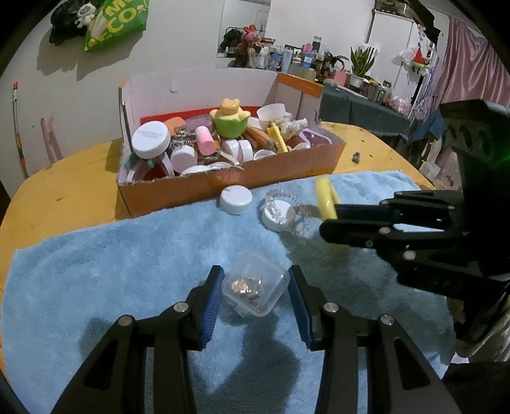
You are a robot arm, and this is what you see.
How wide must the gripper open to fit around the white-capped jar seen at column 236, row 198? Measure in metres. 0.031 metres
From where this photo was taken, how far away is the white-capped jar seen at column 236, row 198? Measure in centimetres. 18.4 centimetres
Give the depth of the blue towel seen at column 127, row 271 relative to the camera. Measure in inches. 5.2 inches
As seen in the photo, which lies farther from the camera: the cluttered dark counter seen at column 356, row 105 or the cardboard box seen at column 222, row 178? The cluttered dark counter
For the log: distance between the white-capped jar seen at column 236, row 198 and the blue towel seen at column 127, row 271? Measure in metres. 0.119 metres
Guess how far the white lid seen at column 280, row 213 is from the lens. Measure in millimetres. 179 millimetres
